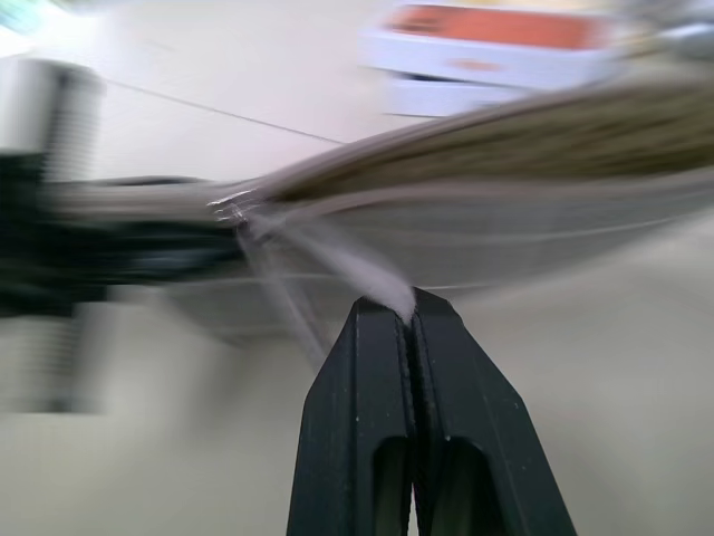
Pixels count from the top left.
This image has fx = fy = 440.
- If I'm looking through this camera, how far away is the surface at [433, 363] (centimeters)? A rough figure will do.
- About 7 cm.
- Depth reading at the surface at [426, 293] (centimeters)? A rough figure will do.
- Maybe 8 cm.
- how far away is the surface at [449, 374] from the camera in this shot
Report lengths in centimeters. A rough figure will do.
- 7 cm, roughly.
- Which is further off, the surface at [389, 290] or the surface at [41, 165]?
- The surface at [41, 165] lies farther out.
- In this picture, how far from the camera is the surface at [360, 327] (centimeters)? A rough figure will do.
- Roughly 7 cm.
